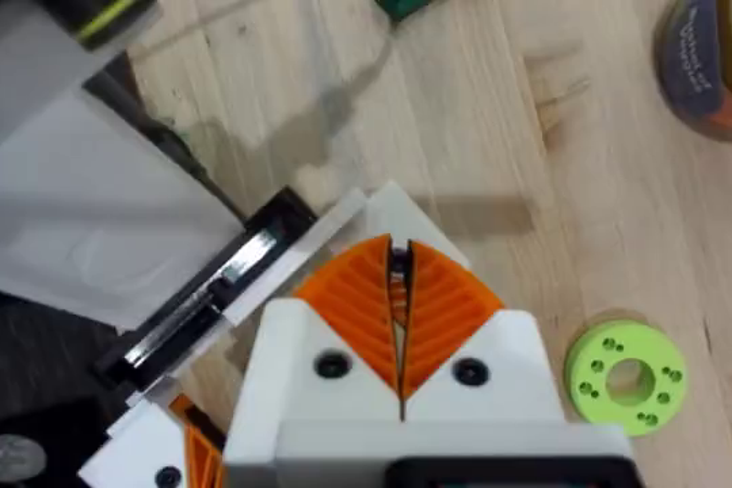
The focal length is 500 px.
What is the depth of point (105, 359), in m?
0.183
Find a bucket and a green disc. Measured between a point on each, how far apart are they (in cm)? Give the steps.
Bucket: at (724, 102), depth ≈ 32.2 cm
Green disc: at (639, 404), depth ≈ 38.0 cm
Gap across the image ≈ 21.8 cm
Depth gap = 38.0 − 32.2 = 5.8 cm
Straight-line distance = √(gap across the image² + depth gap²) = √(21.8² + 5.8²) = 22.6 cm
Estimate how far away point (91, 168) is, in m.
0.132
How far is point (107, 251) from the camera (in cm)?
15.0
